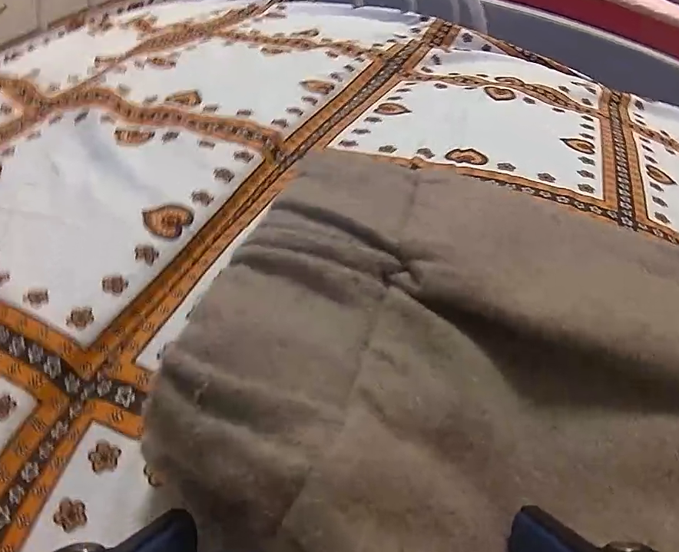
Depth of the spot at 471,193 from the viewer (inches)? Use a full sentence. Seen from the camera, the spot at 471,193 lies at a depth of 8.3in.
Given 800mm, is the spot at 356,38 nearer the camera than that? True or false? true
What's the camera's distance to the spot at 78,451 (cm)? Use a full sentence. In camera coordinates, the spot at 78,451 has a depth of 17.1cm.
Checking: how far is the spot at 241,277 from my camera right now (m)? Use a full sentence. The z-distance from the camera to the spot at 241,277 is 0.158m.
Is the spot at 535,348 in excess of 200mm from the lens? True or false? false
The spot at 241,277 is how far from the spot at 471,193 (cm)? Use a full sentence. The Euclidean distance from the spot at 471,193 to the spot at 241,277 measures 9.8cm.
